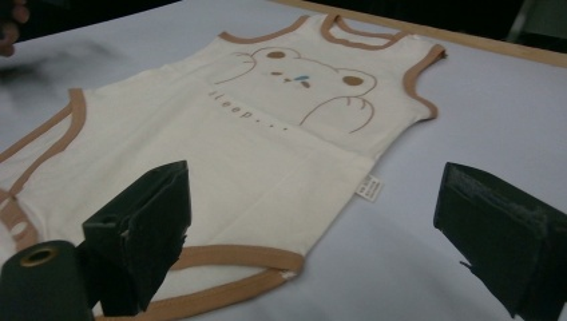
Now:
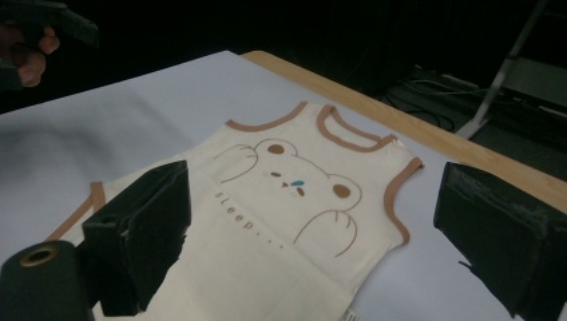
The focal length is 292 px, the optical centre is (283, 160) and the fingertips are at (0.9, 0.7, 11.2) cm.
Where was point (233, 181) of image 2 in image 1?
[228, 82]
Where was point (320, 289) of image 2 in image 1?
[334, 160]
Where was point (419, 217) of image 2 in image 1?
[446, 94]
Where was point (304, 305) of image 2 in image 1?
[315, 174]
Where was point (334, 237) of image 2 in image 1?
[348, 117]
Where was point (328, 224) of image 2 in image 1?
[339, 107]
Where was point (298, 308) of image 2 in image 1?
[309, 177]
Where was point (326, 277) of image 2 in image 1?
[341, 149]
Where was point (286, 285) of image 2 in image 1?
[293, 160]
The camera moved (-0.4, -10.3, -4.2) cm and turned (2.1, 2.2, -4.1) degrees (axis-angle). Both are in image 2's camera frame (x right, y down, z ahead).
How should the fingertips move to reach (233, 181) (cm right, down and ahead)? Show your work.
Match in image 1: (228, 82)
Lens distortion: small
Corrected for the turn = (228, 82) rotated by (-2.1, -2.2, 4.1) degrees = (222, 89)
Parallax in y = 89 - 181 = -92 px
Pixels from centre = 89 - 160 = -71 px
Depth = (focal length * move down - pixels from centre * move ahead) / parallax = (292 * (-10.3) - (-71) * (-4.2)) / (-92) = (-3007.6 - 298.2) / (-92) = -3305.8 / (-92) = 35.9 cm
Right of the camera = (x - centre x) * depth / focal length = (233 - 283) * 35.9 / 292 = -6.1 cm
Down from the camera = (y - centre y) * depth / focal length = (181 - 160) * 35.9 / 292 = 2.6 cm
From the fingertips = (right, down, depth) - fingertips = (-6.1, 2.6, 35.9) - (0.9, 0.7, 11.2) = (-7.0, 1.9, 24.7) cm
If I closed now, would that point be between the fingertips? no
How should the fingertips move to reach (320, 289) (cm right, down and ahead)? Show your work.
Match in image 1: (334, 160)
Lens distortion: small
Corrected for the turn = (334, 160) rotated by (-2.1, -2.2, 4.1) degrees = (322, 174)
Parallax in y = 174 - 289 = -115 px
Pixels from centre = 174 - 160 = 14 px
Depth = (focal length * move down - pixels from centre * move ahead) / parallax = (292 * (-10.3) - 14 * (-4.2)) / (-115) = (-3007.6 - (-58.8)) / (-115) = -2948.8 / (-115) = 25.6 cm
Right of the camera ~ 3.3 cm
Down from the camera ~ 11.5 cm
From the fingertips = (right, down, depth) - fingertips = (3.3, 11.5, 25.6) - (0.9, 0.7, 11.2) = (2.4, 10.8, 14.4) cm
If I closed now, would that point be between the fingertips? no
